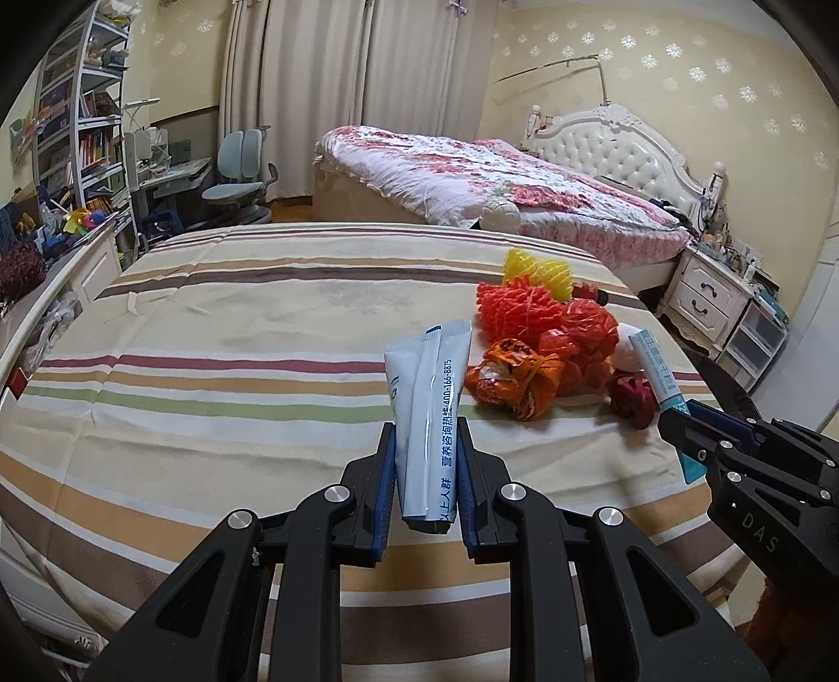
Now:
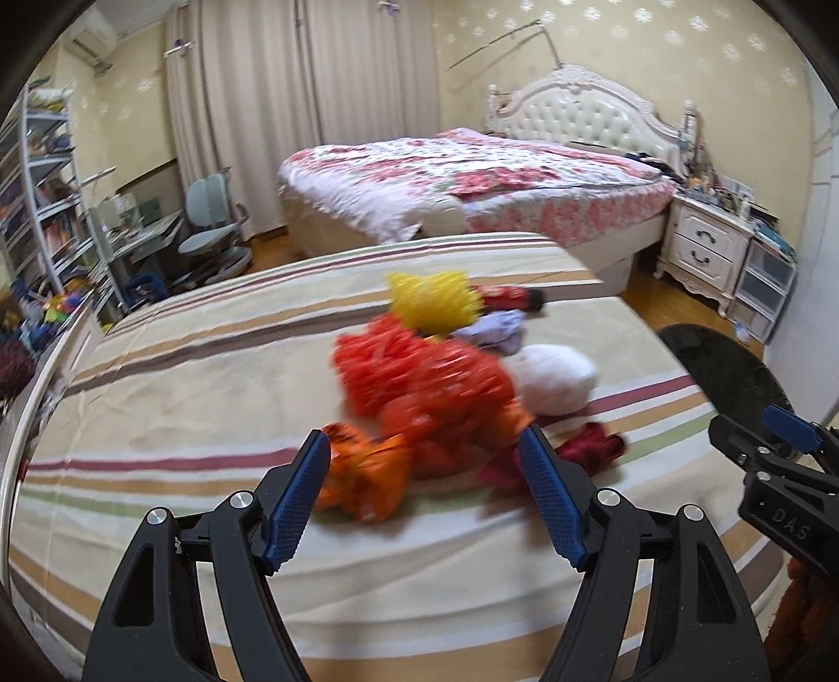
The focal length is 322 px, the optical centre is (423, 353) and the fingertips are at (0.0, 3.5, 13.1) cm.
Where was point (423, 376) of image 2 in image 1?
[573, 317]
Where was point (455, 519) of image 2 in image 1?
[581, 423]
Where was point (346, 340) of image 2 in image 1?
[490, 287]
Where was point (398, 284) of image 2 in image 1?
[522, 258]
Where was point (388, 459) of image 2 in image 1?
[556, 365]
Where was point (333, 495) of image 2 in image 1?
[512, 390]
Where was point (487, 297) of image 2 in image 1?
[574, 286]
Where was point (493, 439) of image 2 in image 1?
[597, 375]
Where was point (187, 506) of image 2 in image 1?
[327, 404]
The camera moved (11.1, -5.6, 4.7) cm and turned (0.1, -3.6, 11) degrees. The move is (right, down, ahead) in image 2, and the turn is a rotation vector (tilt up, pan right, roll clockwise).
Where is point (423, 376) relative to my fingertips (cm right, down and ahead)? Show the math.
In image 1: (573, 317)
Lens distortion: too large to triangulate
Depth by eye ≈ 14.9 cm
Right of the camera = (x - centre x) × depth / focal length = (423 - 423) × 14.9 / 322 = 0.0 cm
Down from the camera = (y - centre y) × depth / focal length = (376 - 353) × 14.9 / 322 = 1.1 cm
Offset = (right, down, depth) - fingertips = (0.0, 1.1, 14.9) - (0.0, 3.5, 13.1) = (0.0, -2.4, 1.8) cm
Between the fingers? no
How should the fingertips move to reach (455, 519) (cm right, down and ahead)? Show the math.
In image 1: (581, 423)
Lens distortion: too large to triangulate
Depth by eye ≈ 14.4 cm
Right of the camera ≈ 1.6 cm
Down from the camera ≈ 8.3 cm
Offset = (right, down, depth) - fingertips = (1.6, 8.3, 14.4) - (0.0, 3.5, 13.1) = (1.6, 4.8, 1.3) cm
Between the fingers? no
